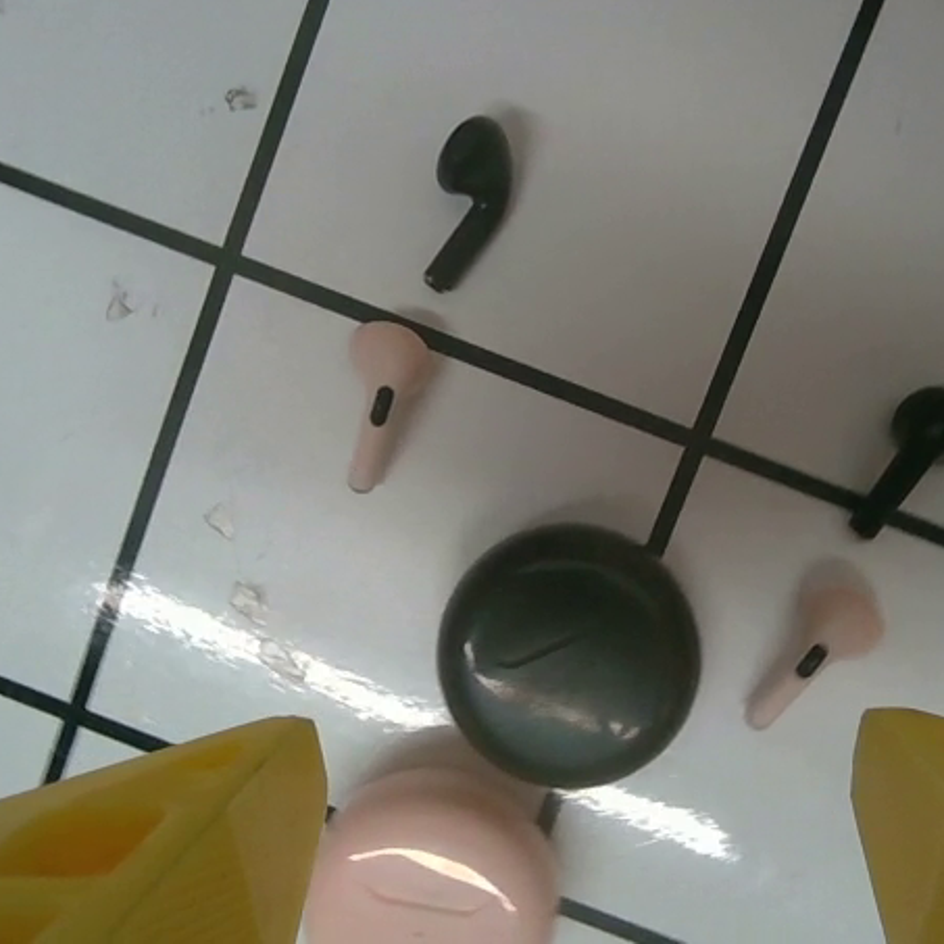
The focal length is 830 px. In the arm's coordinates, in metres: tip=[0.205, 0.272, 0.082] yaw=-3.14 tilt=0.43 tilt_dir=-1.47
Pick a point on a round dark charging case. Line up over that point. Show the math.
Round dark charging case: at (569, 653)
Spot straight below the gripper: (596, 631)
Offset right in the picture ≈ -0.005 m
Offset up in the picture ≈ -0.004 m
Picture right, in the arm's axes = (cos(yaw), sin(yaw)) = (cos(-3.14), sin(-3.14)) = (-1.000, -0.002)
Picture up, in the arm's axes = (-sin(yaw), cos(yaw)) = (0.002, -1.000)
Move = offset right * picture right + offset up * picture up = -0.005 * (-1.000, -0.002) + (-0.004) * (0.002, -1.000) = (0.005, 0.004) m
Target = tip + move = (0.205, 0.272) + (0.005, 0.004) = (0.210, 0.276) m
Length of the move = sqrt(0.005^2 + 0.004^2) = 0.006 m
Lined up before the move (within 0.02 m)? 0.006 < 0.02, so yes
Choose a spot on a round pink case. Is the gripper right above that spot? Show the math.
Round pink case: at (440, 861)
Spot straight below the gripper: (596, 631)
Offset right in the picture ≈ -0.030 m
Offset up in the picture ≈ -0.043 m
Picture right, in the arm's axes = (cos(yaw), sin(yaw)) = (cos(-3.14), sin(-3.14)) = (-1.000, -0.002)
Picture up, in the arm's axes = (-sin(yaw), cos(yaw)) = (0.002, -1.000)
Move = offset right * picture right + offset up * picture up = -0.030 * (-1.000, -0.002) + (-0.043) * (0.002, -1.000) = (0.030, 0.043) m
Target = tip + move = (0.205, 0.272) + (0.030, 0.043) = (0.235, 0.315) m
Length of the move = sqrt(0.030^2 + 0.043^2) = 0.052 m
Lined up (within 0.02 m)? 0.052 >= 0.02, so no
